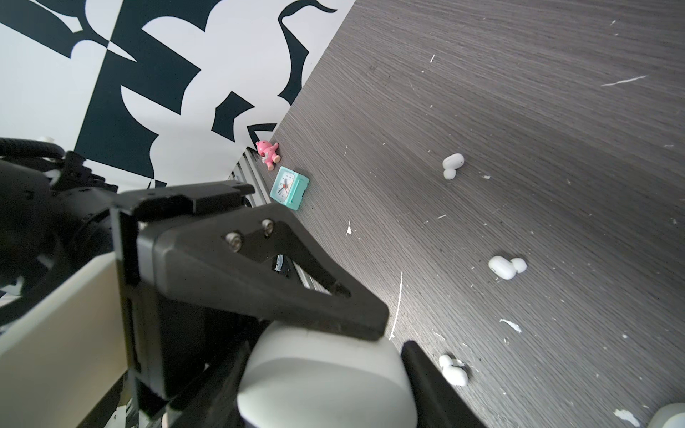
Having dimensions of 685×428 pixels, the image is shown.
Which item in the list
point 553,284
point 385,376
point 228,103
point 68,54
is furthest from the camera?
point 228,103

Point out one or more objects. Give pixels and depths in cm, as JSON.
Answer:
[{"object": "pink toy", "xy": [268, 153], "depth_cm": 50.4}, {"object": "white oval charging case", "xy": [325, 382], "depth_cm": 7.1}, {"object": "teal clock", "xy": [290, 188], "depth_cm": 42.3}]

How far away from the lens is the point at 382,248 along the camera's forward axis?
1.025 ft

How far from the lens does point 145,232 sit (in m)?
0.081

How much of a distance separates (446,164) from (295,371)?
0.263m

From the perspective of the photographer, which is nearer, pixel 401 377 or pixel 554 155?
pixel 401 377

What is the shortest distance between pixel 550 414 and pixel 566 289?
9.2 centimetres

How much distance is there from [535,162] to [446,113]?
0.110 metres

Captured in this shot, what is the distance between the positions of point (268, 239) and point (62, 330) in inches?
2.76

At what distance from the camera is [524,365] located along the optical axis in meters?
0.202

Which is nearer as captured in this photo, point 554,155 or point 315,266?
point 315,266

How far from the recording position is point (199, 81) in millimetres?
487

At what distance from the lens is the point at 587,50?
0.221 meters

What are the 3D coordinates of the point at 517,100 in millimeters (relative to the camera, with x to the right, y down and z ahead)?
(199, -114, 248)

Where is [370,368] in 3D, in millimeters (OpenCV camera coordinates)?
(13, 43, 73)

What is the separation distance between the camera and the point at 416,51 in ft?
1.128

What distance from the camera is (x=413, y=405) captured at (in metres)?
0.074

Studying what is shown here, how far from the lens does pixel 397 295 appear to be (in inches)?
11.29
